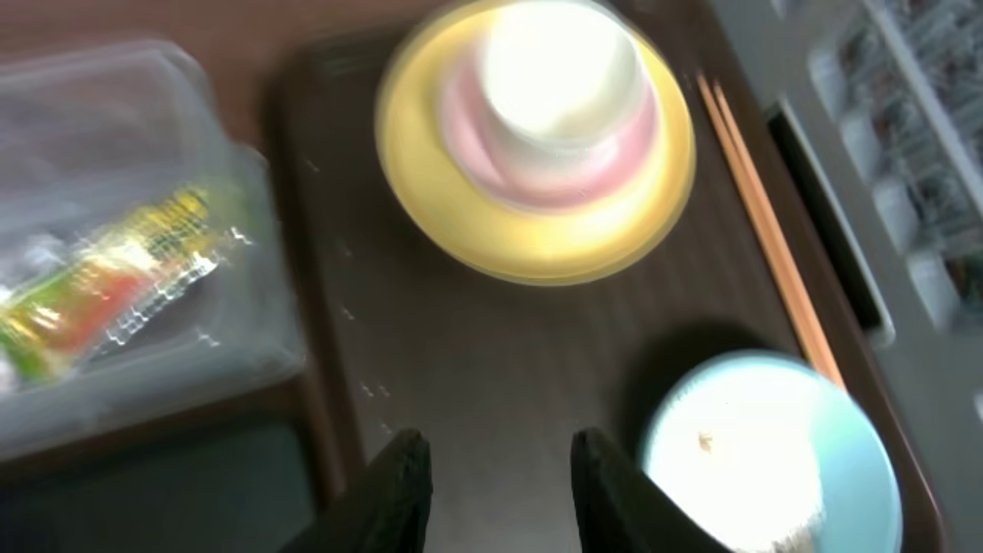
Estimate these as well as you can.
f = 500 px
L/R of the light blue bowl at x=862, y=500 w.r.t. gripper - right
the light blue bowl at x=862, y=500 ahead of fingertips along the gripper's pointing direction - 10.6 cm
